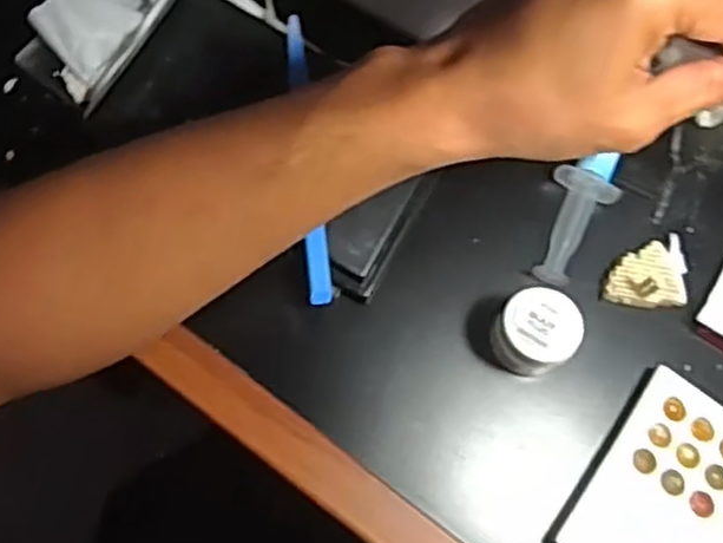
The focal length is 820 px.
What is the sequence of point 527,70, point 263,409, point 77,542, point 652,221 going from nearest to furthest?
1. point 527,70
2. point 263,409
3. point 652,221
4. point 77,542

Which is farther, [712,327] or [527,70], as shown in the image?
[712,327]

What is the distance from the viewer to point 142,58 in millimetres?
384

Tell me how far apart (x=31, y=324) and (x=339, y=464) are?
0.466ft

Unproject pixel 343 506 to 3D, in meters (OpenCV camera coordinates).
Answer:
(-0.008, 0.097, 0.350)

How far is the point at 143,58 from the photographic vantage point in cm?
38.3

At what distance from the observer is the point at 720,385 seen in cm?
38.8

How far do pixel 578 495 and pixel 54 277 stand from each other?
23.2 cm

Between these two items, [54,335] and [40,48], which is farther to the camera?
[40,48]

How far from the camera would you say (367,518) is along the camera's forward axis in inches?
13.86

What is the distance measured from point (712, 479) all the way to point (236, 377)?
20.6 centimetres

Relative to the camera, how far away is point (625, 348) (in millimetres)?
393

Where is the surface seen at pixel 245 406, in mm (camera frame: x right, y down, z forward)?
(-51, 58, 358)

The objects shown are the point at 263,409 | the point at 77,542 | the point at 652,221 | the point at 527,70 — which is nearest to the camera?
the point at 527,70

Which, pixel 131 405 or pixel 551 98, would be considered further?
pixel 131 405

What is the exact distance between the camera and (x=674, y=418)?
37.5 cm

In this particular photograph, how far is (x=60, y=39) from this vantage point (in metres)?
0.39

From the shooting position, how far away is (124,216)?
0.985 ft

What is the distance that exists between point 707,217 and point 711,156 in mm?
35

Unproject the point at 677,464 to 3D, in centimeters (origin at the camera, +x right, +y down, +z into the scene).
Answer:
(13.2, 8.0, 36.9)

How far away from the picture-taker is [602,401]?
1.262ft

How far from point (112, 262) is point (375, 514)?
0.500 feet

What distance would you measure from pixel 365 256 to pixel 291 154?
0.09m
